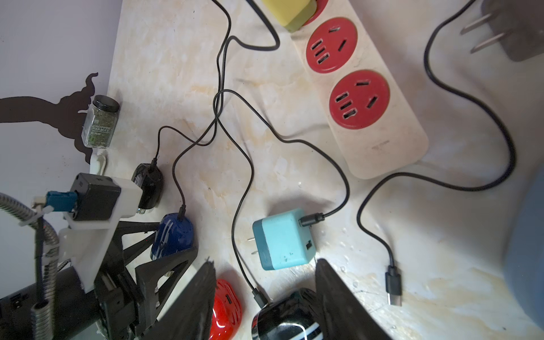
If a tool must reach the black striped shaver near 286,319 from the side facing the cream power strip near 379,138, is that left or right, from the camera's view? right
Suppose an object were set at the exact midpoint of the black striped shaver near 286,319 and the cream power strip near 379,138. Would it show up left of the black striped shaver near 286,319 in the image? no
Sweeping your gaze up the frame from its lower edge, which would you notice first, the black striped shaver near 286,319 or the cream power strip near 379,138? the black striped shaver
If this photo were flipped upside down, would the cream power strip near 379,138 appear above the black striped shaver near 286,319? no
